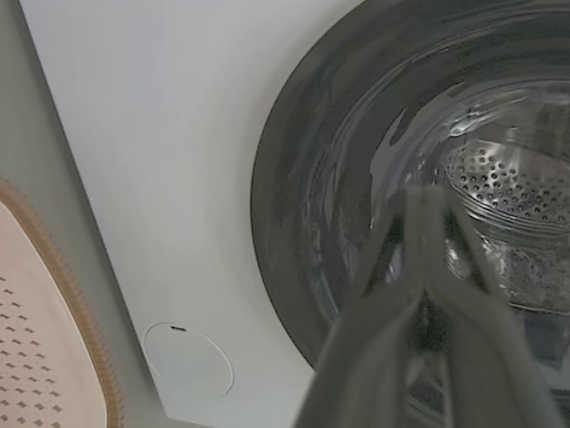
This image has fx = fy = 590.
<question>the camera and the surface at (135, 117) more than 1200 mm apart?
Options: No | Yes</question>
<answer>No</answer>
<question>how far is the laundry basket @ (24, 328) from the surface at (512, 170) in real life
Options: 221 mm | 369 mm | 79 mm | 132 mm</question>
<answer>369 mm</answer>
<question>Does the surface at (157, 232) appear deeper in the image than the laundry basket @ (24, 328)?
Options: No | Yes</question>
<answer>Yes</answer>
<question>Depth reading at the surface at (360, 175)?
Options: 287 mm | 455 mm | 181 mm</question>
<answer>455 mm</answer>
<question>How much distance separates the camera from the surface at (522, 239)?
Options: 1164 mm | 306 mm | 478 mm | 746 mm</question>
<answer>478 mm</answer>
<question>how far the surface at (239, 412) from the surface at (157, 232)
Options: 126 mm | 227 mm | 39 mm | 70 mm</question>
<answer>227 mm</answer>
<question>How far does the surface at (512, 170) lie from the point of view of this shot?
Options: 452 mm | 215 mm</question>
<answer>452 mm</answer>
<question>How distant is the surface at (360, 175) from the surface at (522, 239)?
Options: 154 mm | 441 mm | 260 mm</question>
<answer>154 mm</answer>
